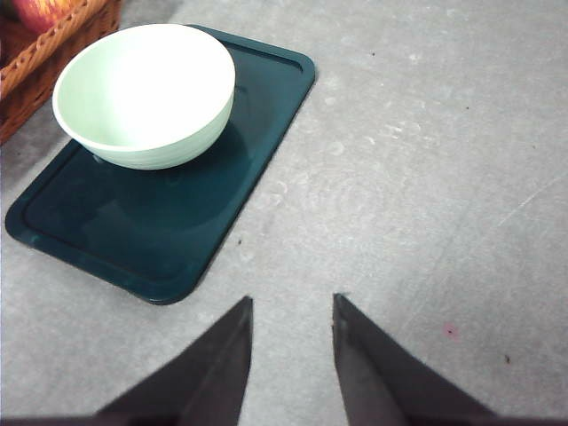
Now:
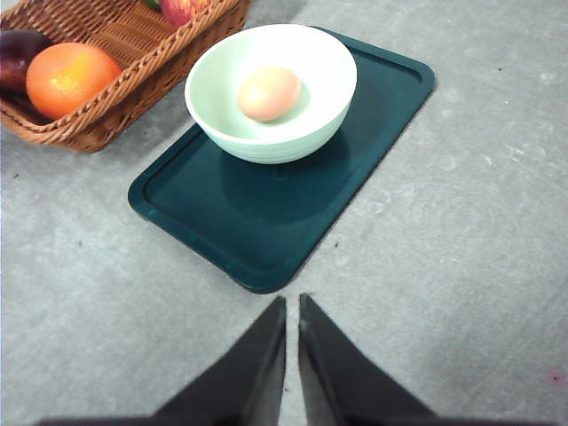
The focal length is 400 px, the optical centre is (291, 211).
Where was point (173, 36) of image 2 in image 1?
[33, 46]
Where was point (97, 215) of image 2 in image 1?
out of view
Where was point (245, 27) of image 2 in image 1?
[118, 29]
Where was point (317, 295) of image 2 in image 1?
[225, 296]
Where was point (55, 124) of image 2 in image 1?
out of view
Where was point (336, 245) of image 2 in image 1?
[240, 242]
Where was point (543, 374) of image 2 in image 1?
[439, 329]
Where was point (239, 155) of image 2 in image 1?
[124, 164]
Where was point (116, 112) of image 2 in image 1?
out of view
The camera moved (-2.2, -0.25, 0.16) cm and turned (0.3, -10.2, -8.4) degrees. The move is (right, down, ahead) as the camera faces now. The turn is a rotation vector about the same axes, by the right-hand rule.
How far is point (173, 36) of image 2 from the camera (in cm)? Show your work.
Match in image 1: (33, 46)
Lens distortion: small
Corrected for the turn = (33, 46) rotated by (-0.3, 10.2, 8.4) degrees = (148, 34)
Disparity in x = 148 - 173 = -25 px
Pixels from centre = 148 - 291 = -143 px
Depth = (focal length × move right - pixels from centre × move ahead) / disparity = (400 × (-2.2) - (-143) × 0.16) / (-25) = (-880 - (-22.88)) / (-25) = -857.12 / (-25) = 34.3 cm
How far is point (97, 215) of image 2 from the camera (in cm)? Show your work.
Match in image 1: out of view, so can't triangulate
Estimated depth ≈ 33.6 cm
